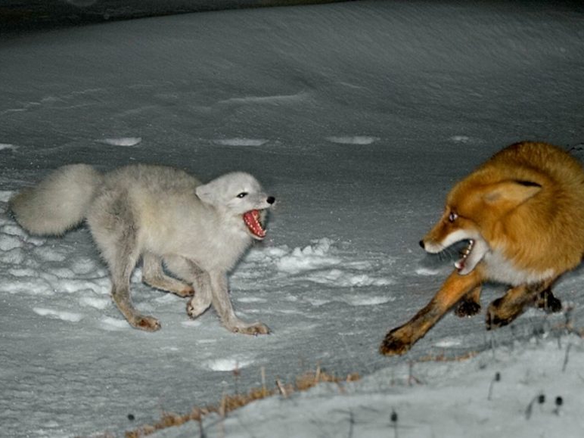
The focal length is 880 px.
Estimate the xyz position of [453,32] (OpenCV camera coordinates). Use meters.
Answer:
(2.65, -3.06, 14.35)

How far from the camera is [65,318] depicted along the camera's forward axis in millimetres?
5889

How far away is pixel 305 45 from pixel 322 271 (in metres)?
7.33

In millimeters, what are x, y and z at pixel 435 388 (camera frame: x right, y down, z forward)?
(635, 750, 3873)

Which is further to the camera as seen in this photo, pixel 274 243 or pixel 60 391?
pixel 274 243

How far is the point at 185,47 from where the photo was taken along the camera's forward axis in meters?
13.0

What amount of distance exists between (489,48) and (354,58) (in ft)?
7.77

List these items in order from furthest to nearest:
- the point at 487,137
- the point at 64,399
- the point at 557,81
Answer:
1. the point at 557,81
2. the point at 487,137
3. the point at 64,399

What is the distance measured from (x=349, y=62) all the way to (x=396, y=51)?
0.97m

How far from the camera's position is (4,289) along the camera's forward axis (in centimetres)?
623

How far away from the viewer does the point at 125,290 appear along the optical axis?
576cm

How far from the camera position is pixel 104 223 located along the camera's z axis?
573 cm

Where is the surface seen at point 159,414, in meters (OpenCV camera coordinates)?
(-0.70, 1.03, 4.67)

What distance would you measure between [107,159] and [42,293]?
308 cm

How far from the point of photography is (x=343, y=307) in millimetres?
5964

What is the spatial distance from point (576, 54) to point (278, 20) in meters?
4.94

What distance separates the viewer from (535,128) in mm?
11187

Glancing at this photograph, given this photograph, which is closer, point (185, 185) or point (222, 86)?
point (185, 185)

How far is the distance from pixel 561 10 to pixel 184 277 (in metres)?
12.4

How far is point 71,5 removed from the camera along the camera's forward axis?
17158mm

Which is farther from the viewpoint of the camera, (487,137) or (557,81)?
(557,81)

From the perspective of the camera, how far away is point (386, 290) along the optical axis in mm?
6221

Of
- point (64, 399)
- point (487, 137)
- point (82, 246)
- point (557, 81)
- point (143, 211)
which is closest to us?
point (64, 399)
